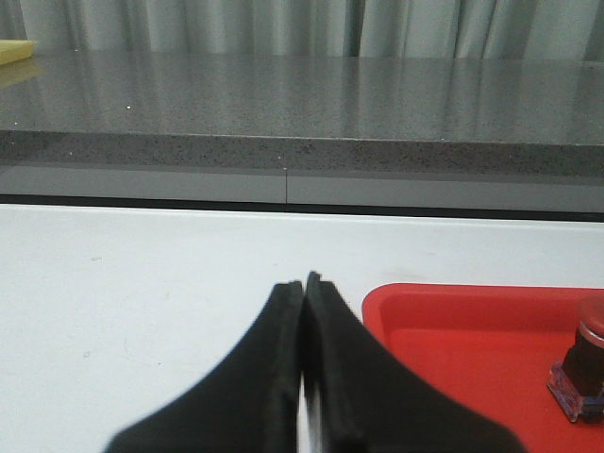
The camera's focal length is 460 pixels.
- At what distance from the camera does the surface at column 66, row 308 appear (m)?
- 0.402 m from the camera.
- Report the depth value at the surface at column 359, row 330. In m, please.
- Somewhere near 0.093 m.
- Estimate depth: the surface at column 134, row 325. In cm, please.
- Roughly 38.3 cm from the viewpoint.
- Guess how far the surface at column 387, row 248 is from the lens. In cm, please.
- Roughly 49.7 cm.
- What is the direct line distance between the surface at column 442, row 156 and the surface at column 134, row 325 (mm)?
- They're about 361 mm apart.
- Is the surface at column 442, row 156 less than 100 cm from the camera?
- yes
